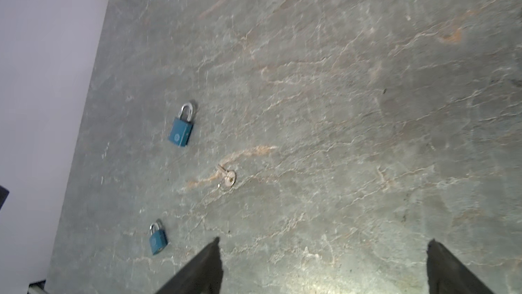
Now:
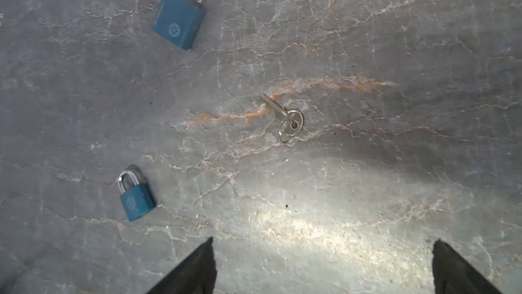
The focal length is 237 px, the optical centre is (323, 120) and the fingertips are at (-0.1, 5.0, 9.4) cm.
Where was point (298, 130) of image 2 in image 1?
[233, 182]
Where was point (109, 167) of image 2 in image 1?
[147, 223]
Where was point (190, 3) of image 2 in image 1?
[184, 122]
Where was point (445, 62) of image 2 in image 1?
[297, 130]
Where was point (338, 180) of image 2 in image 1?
[253, 210]
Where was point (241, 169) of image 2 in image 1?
[207, 212]
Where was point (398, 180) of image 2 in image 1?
[281, 204]
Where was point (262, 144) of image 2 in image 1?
[217, 194]
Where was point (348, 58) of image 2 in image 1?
[254, 137]
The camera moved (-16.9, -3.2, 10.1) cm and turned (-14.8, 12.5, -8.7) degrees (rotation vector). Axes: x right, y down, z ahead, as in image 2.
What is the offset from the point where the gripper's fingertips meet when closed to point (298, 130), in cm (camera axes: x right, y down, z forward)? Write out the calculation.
In image 1: (233, 182)
Lens distortion: small
Corrected for the turn = (233, 182) rotated by (14.8, -12.5, 8.7) degrees = (166, 103)
Disparity in x = 166 - 298 = -132 px
Pixels from centre = 166 - 323 = -157 px
Depth = (focal length · move right - pixels from centre · move ahead) / disparity = (237 · (-16.9) - (-157) · 10.1) / (-132) = (-4005.3 - (-1585.7)) / (-132) = -2419.6 / (-132) = 18.3 cm
Right of the camera = (x - centre x) · depth / focal length = (298 - 323) · 18.3 / 237 = -1.9 cm
Down from the camera = (y - centre y) · depth / focal length = (130 - 120) · 18.3 / 237 = 0.8 cm
Offset = (right, down, depth) - fingertips = (-1.9, 0.8, 18.3) - (-0.1, 5.0, 9.4) = (-1.8, -4.2, 8.9) cm
Between the fingers? no
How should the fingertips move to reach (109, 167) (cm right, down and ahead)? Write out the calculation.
In image 1: (147, 223)
Lens distortion: small
Corrected for the turn = (147, 223) rotated by (14.8, -12.5, 8.7) degrees = (55, 135)
Disparity in x = 55 - 109 = -54 px
Pixels from centre = 55 - 323 = -268 px
Depth = (focal length · move right - pixels from centre · move ahead) / disparity = (237 · (-16.9) - (-268) · 10.1) / (-54) = (-4005.3 - (-2706.8)) / (-54) = -1298.5 / (-54) = 24.0 cm
Right of the camera ≈ -21.8 cm
Down from the camera ≈ 4.5 cm
Offset = (right, down, depth) - fingertips = (-21.8, 4.5, 24.0) - (-0.1, 5.0, 9.4) = (-21.7, -0.5, 14.6) cm
Between the fingers? no
